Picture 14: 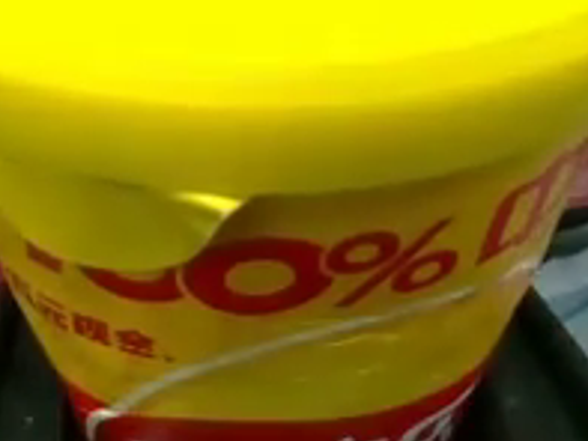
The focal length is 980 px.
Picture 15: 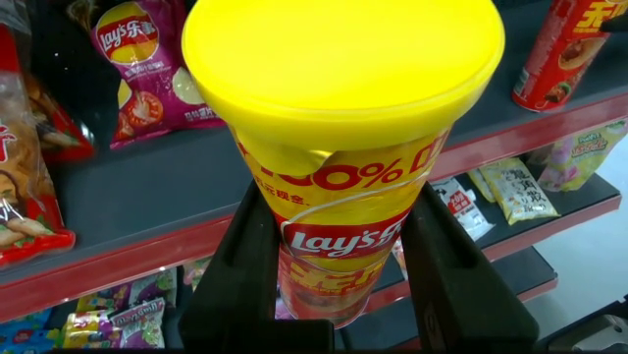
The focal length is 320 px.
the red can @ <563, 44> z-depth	36.0 centimeters
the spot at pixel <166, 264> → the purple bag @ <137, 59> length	24.5 centimeters
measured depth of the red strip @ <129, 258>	31.8 centimeters
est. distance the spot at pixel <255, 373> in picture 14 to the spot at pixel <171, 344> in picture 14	0.7 centimeters
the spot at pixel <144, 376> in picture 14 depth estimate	7.6 centimeters
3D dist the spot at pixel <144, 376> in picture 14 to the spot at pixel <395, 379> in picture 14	2.0 centimeters
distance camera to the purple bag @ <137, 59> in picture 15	38.0 centimeters
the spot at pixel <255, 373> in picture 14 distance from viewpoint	7.4 centimeters
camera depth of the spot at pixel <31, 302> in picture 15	31.4 centimeters
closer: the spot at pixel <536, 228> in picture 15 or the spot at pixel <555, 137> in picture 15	the spot at pixel <555, 137> in picture 15
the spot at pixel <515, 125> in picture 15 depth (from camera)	38.7 centimeters
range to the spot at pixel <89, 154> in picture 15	42.4 centimeters
